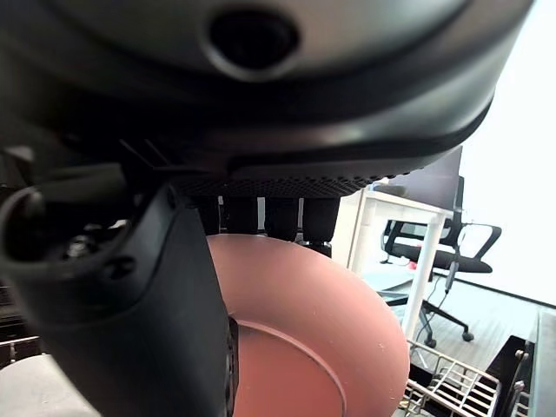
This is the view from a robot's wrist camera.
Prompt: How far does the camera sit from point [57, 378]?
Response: roughly 25.1 centimetres

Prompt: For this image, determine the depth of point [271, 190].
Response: roughly 8.1 centimetres

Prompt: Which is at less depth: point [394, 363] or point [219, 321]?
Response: point [219, 321]

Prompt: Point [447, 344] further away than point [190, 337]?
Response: yep

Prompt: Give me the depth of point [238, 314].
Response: roughly 9.2 centimetres

